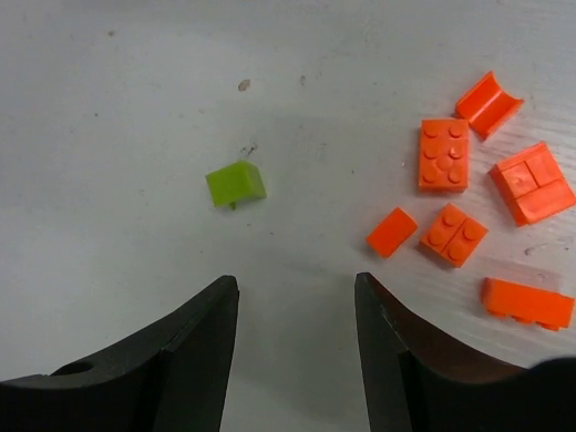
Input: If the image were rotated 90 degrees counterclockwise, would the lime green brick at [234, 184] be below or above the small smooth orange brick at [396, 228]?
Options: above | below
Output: below
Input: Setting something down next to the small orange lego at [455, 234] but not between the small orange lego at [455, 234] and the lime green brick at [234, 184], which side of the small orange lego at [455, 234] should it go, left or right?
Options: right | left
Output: right
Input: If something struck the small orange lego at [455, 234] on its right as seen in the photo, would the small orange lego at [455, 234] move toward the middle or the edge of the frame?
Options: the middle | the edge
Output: the middle
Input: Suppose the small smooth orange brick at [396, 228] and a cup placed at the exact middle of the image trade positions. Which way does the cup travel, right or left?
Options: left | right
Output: right
